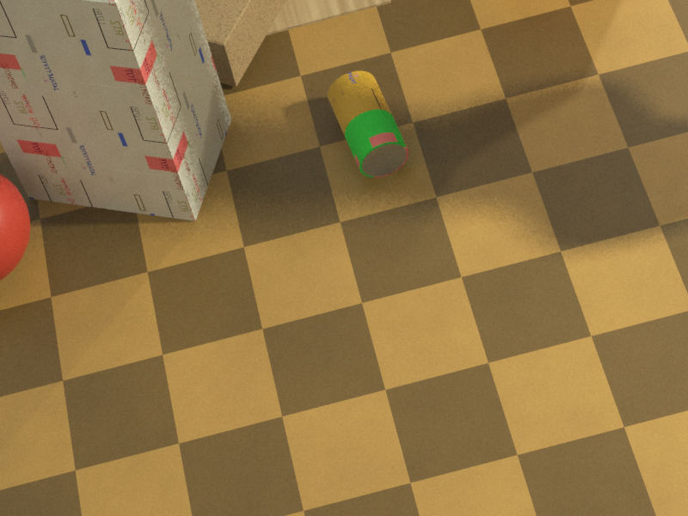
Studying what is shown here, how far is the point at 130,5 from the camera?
0.711 m

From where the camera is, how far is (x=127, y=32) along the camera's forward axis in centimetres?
71.2

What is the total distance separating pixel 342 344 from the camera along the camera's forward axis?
779mm

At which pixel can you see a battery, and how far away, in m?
(367, 124), 0.817 m

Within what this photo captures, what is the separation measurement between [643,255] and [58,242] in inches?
11.40

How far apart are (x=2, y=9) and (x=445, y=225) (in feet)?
0.772

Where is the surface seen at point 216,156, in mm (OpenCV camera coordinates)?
(-65, -52, 847)

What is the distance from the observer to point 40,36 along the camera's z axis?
0.729 metres

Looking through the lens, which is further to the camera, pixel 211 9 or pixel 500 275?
pixel 211 9

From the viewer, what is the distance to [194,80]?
2.627ft

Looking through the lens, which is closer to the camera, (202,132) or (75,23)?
(75,23)

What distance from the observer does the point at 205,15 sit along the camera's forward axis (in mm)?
857

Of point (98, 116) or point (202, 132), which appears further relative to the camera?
point (202, 132)

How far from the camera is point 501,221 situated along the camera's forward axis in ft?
2.643

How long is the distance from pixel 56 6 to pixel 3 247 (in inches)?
5.43

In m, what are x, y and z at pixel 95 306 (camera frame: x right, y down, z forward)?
(-0.121, 0.024, 0.810)

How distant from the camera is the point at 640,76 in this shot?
0.843 m

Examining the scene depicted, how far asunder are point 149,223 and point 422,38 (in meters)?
0.176
